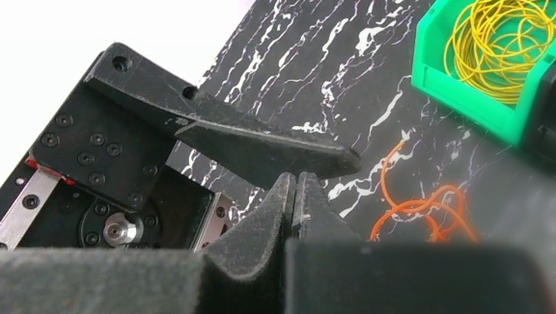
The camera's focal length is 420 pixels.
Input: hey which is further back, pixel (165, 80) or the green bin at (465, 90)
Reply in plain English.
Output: The farther one is the green bin at (465, 90).
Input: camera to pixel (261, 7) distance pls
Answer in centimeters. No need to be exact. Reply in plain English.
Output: 66cm, roughly.
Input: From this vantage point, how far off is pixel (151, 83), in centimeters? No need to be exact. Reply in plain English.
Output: Looks like 19cm.
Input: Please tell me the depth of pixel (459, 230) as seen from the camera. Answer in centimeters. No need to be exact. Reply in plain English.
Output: The camera is 35cm from pixel (459, 230).
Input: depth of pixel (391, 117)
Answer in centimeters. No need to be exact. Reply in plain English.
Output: I'd say 44cm.
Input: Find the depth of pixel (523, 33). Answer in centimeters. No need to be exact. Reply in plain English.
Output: I'd say 35cm.
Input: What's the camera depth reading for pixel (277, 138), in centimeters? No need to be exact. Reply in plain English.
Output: Estimated at 18cm.
